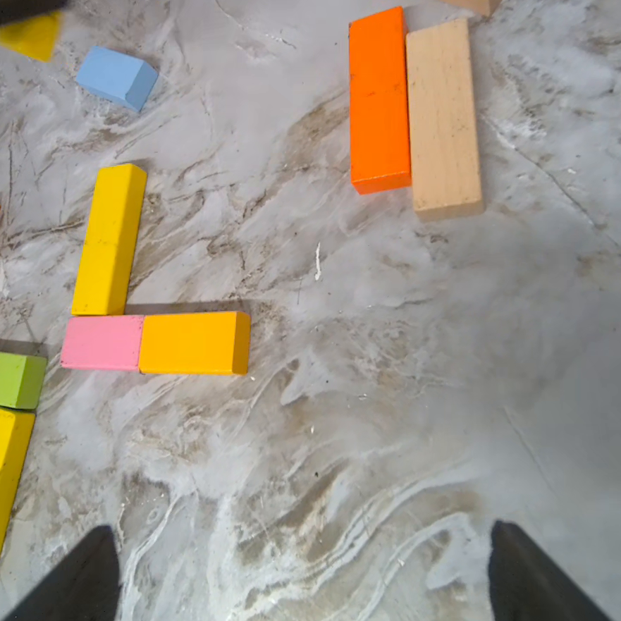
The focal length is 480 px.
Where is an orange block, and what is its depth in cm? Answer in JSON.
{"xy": [379, 104], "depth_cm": 23.4}
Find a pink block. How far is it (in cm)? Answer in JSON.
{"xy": [101, 345], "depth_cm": 26.8}
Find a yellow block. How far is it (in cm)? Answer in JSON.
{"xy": [3, 436], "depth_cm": 28.5}
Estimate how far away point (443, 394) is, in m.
0.203
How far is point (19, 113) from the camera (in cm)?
38.8
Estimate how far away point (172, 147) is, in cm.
30.5
